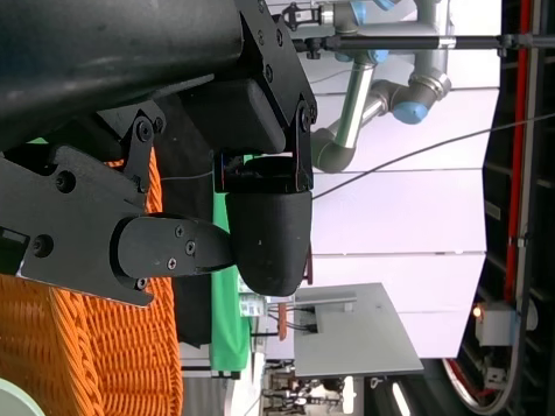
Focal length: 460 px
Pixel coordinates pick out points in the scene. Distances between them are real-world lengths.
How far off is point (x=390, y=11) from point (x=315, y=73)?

14.5 in

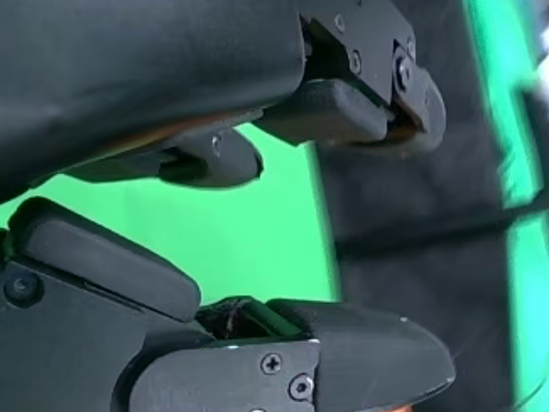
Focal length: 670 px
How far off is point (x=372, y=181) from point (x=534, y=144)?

14.1 in

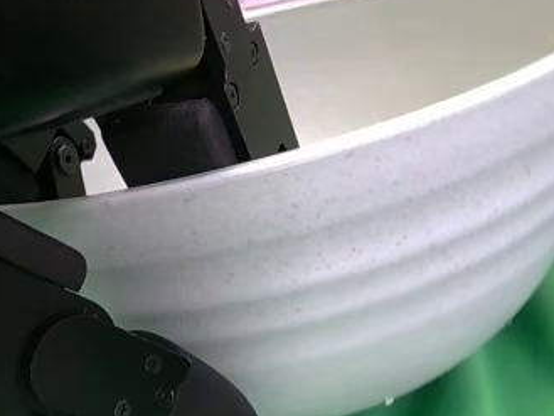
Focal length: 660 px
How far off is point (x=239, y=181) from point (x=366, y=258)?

1.3 in

